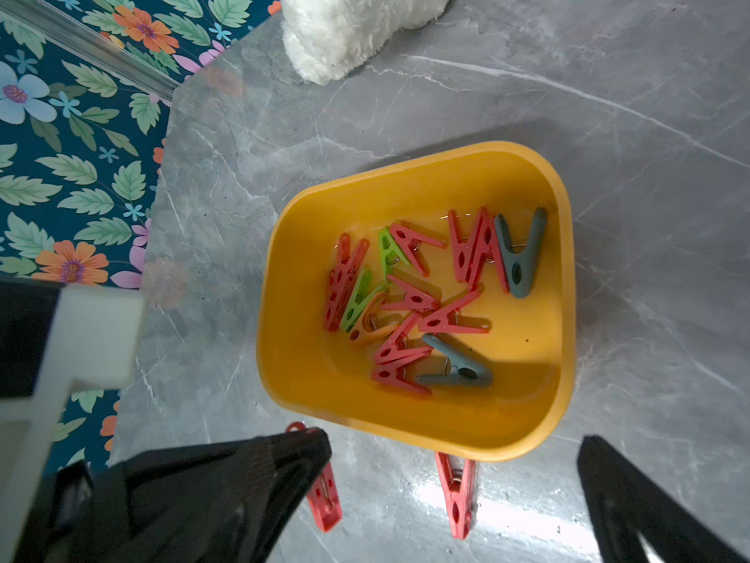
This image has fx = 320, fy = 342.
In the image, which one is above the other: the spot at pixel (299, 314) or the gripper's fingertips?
The spot at pixel (299, 314)

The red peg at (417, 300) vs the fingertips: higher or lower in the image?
Higher

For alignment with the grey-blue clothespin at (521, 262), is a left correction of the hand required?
No

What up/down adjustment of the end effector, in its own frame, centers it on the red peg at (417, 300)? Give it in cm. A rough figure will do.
4 cm down

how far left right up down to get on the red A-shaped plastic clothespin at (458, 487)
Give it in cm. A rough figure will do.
3 cm right; 13 cm down

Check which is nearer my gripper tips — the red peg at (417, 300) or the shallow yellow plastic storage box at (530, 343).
The shallow yellow plastic storage box

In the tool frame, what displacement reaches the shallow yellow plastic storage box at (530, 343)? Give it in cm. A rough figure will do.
8 cm right; 5 cm down; 11 cm forward

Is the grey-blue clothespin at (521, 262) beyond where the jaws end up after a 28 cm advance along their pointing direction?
No

